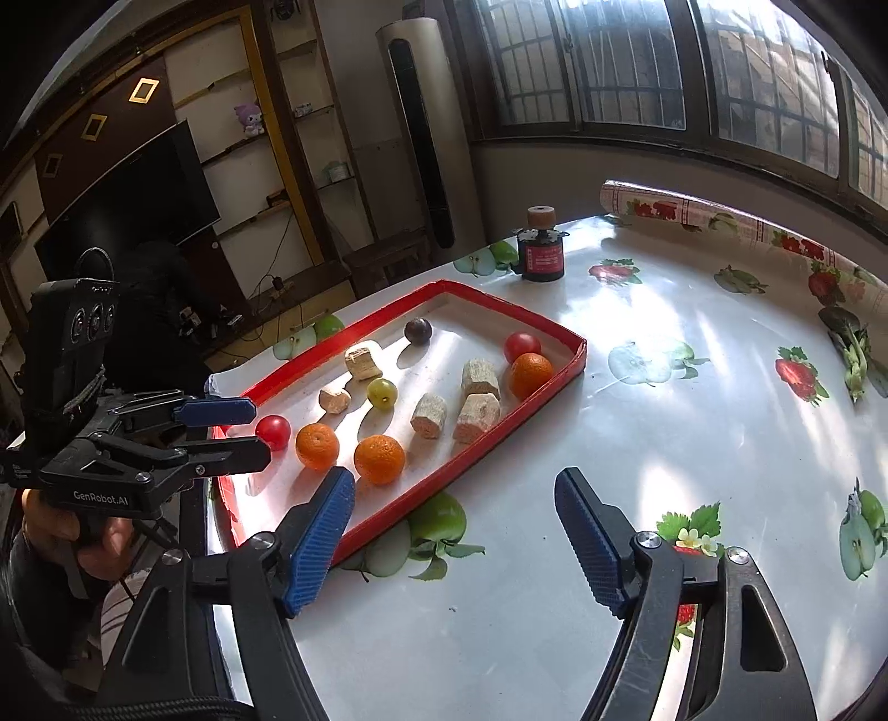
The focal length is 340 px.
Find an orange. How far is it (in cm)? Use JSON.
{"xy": [381, 456], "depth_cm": 21.7}
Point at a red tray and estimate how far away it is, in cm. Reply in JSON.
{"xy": [359, 534], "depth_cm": 17.9}
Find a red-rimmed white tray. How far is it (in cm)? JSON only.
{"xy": [473, 324], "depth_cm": 35.5}
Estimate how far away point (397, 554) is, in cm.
19.1
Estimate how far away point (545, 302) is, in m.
0.370
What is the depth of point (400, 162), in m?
1.744
